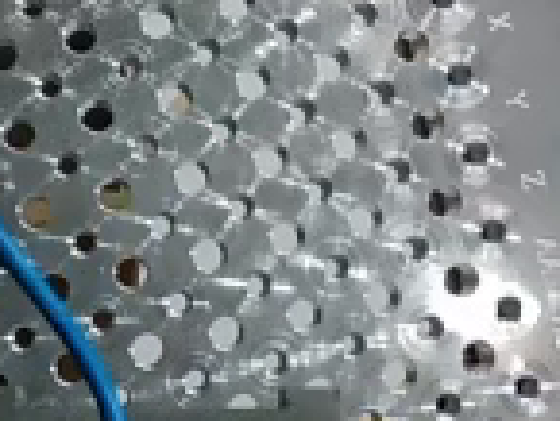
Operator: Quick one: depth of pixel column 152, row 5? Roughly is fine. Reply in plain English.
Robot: Pixel column 152, row 5 sits 29 centimetres from the camera.
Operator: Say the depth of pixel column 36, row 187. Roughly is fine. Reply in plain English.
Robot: From the viewpoint of this photo, pixel column 36, row 187 is 28 centimetres away.
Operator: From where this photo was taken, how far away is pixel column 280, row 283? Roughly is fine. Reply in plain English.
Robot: The distance from the camera to pixel column 280, row 283 is 29 centimetres.
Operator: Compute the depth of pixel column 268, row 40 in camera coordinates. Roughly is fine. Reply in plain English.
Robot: In camera coordinates, pixel column 268, row 40 has a depth of 30 centimetres.
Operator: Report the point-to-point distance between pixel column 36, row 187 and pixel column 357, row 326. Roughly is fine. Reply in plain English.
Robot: In the real scene, pixel column 36, row 187 and pixel column 357, row 326 are separated by 9 centimetres, point to point.
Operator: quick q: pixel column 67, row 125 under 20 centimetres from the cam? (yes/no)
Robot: No
